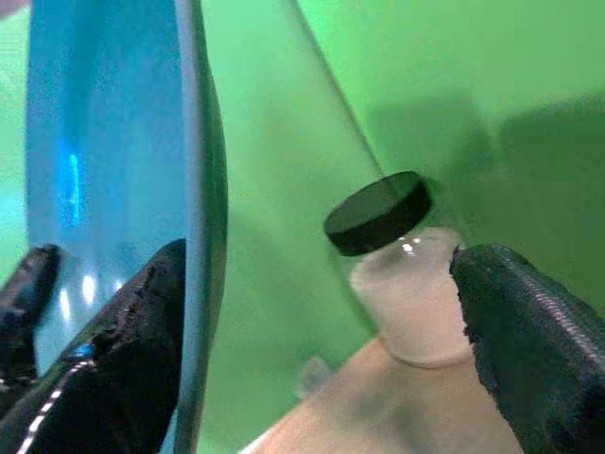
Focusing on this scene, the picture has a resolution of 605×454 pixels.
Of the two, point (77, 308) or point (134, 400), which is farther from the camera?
point (77, 308)

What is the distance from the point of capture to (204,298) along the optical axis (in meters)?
0.07

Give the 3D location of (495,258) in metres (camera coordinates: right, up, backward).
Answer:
(0.041, -0.008, -0.082)

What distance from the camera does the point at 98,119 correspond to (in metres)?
0.19

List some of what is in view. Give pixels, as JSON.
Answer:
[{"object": "jar", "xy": [406, 285]}]

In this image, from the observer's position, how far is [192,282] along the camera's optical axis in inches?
2.65

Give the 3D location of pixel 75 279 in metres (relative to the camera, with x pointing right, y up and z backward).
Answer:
(-0.127, -0.032, -0.213)

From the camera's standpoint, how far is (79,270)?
8.36 inches

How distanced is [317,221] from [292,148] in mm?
79

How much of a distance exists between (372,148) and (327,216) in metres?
0.09

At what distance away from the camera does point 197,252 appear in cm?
6.6

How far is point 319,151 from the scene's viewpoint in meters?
0.40

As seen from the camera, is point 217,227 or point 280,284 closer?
point 217,227

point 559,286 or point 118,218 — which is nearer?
point 559,286

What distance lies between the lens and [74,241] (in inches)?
8.50

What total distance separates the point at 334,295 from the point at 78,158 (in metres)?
0.28

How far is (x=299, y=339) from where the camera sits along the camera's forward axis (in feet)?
1.32
